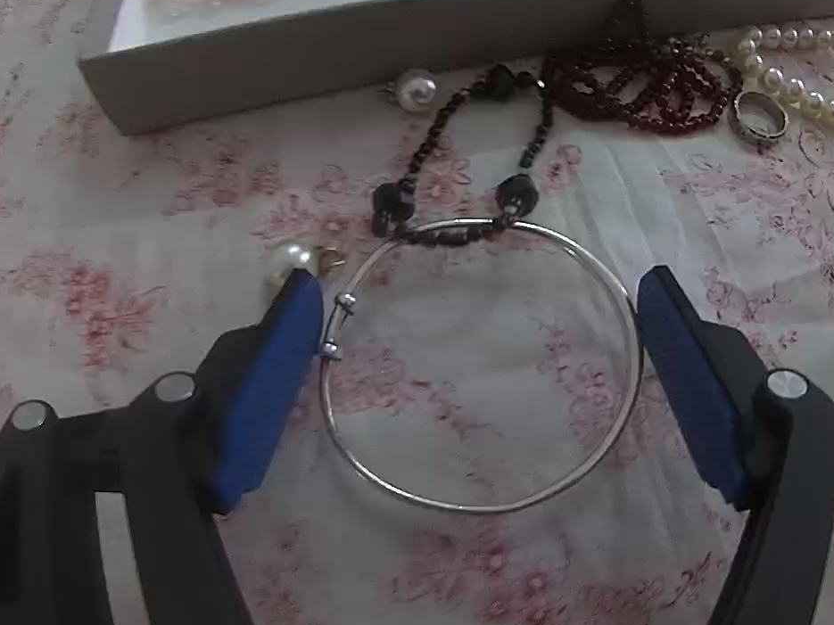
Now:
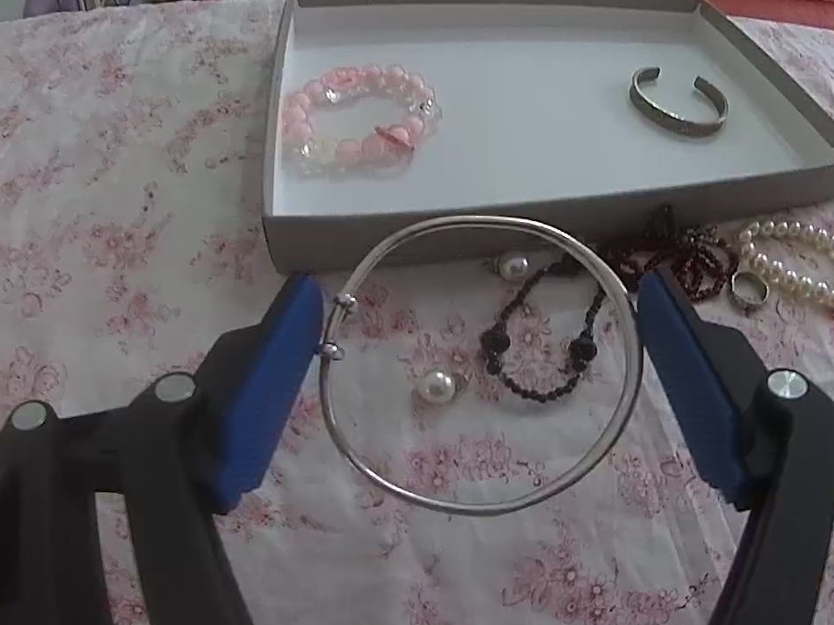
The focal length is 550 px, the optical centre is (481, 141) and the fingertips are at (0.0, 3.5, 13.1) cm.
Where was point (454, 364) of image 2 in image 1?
[327, 235]
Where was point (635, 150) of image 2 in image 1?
out of view
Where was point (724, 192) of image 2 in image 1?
out of view
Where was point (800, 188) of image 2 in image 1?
out of view
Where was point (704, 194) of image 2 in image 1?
out of view
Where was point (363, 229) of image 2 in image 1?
[208, 57]
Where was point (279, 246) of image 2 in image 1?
[109, 95]
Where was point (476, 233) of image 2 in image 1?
[364, 47]
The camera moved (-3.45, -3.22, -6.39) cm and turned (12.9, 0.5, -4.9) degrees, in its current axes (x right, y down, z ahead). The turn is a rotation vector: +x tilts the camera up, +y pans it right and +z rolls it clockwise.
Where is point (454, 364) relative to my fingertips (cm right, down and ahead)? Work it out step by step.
Match in image 1: (327, 235)
Lens distortion: small
With the camera's turn undone = (327, 235) rotated by (-12.9, -0.5, 4.9) degrees = (298, 355)
Disparity in x = 298 − 454 = -156 px
Pixels from centre = 298 − 481 = -183 px
Depth = (focal length × move right − pixels from centre × move ahead) / disparity = (550 × (-3.45) − (-183) × (-6.39)) / (-156) = (-1897.5 − 1169.37) / (-156) = -3066.87 / (-156) = 19.7 cm
Right of the camera ≈ -1.1 cm
Down from the camera ≈ 8.5 cm
Offset = (right, down, depth) − fingertips = (-1.1, 8.5, 19.7) − (0.0, 3.5, 13.1) = (-1.1, 5.0, 6.6) cm
Between the fingers? no
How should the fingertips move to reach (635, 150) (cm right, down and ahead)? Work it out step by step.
Match in image 1: out of view, so can't triangulate
Depth ≈ 30.3 cm
Right of the camera ≈ 8.7 cm
Down from the camera ≈ 0.5 cm
Offset = (right, down, depth) − fingertips = (8.7, 0.5, 30.3) − (0.0, 3.5, 13.1) = (8.7, -3.0, 17.2) cm
Between the fingers? no
